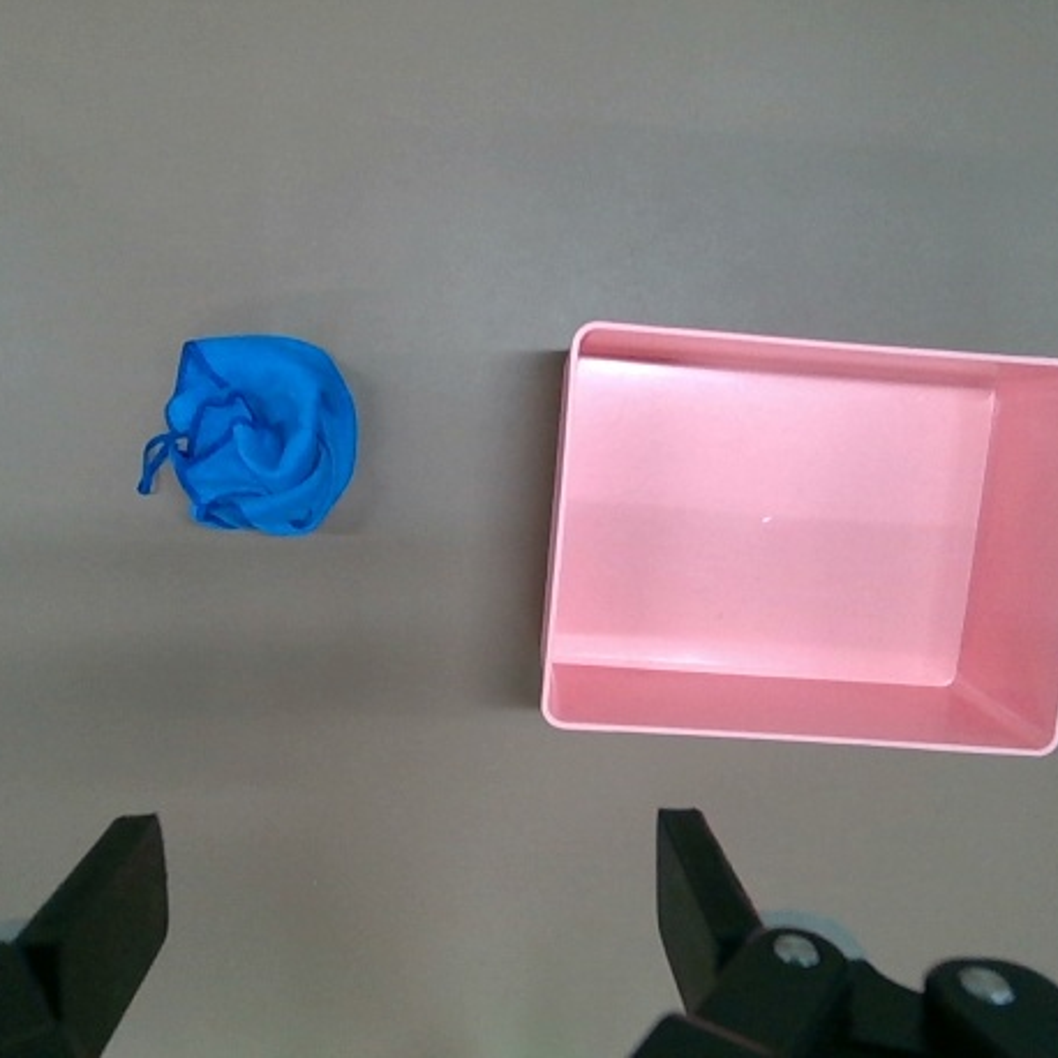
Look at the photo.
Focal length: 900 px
> For a 0.07m opening, is the blue cloth narrow enough? Format: JSON
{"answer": false}
